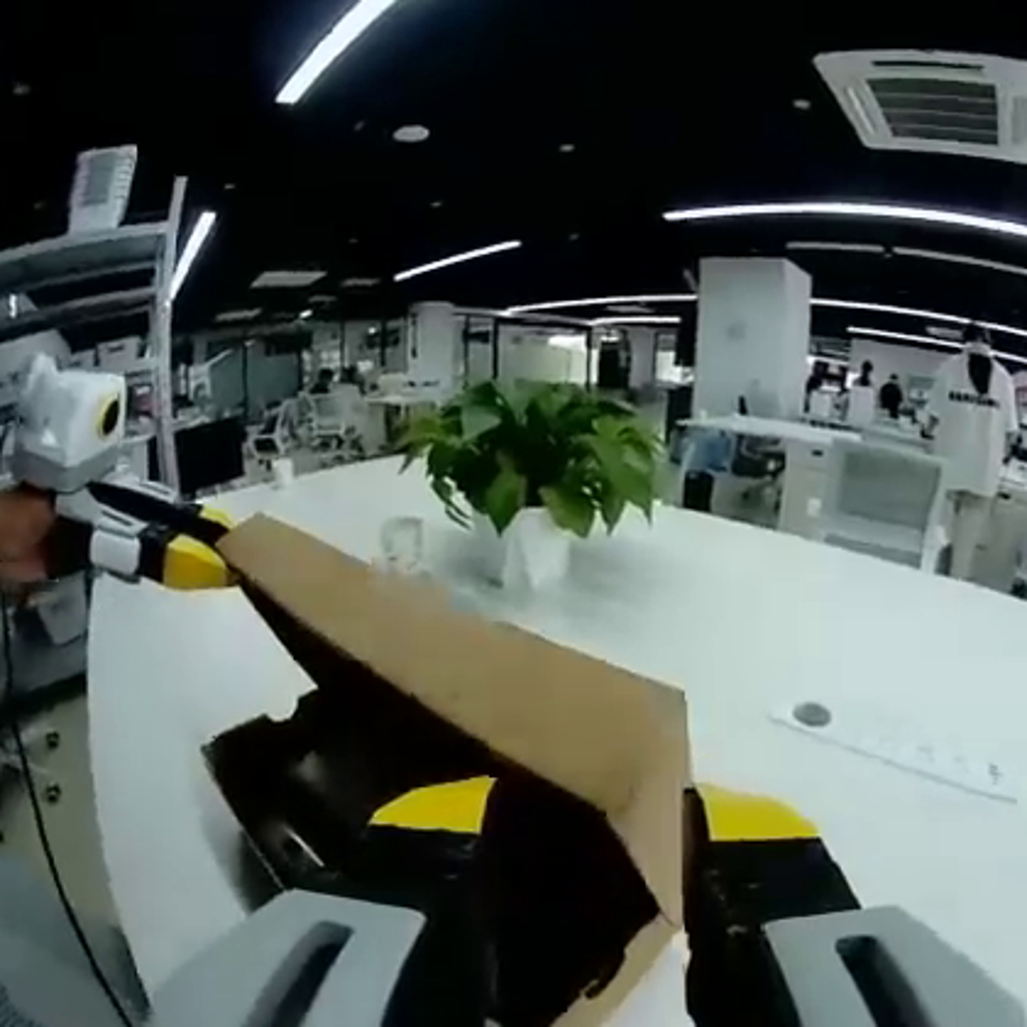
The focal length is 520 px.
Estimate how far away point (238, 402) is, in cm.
509.0
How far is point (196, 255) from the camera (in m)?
3.282
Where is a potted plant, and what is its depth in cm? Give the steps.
Position in the image: (548, 460)
Endpoints: (486, 385), (585, 536)
Span in pixels = sqrt((585 - 486)**2 + (536 - 385)**2) = 181 px
Real span ~ 24.0 cm
Distance from the camera = focal length * real span / span in pixels = 520 * 24.0 / 181 = 69.0 cm
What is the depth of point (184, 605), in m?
0.625
